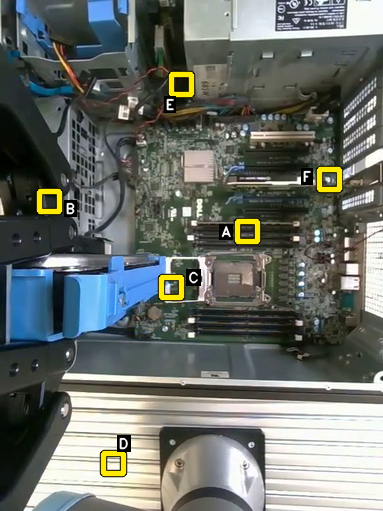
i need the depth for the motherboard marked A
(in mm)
455 millimetres
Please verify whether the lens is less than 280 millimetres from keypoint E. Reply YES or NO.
NO
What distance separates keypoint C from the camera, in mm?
468 millimetres
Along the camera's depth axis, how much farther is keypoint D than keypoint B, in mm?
399 millimetres
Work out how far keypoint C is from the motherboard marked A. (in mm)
137 millimetres
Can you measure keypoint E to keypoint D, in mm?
585 millimetres
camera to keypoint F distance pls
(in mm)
447 millimetres
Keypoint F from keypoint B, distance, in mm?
431 millimetres
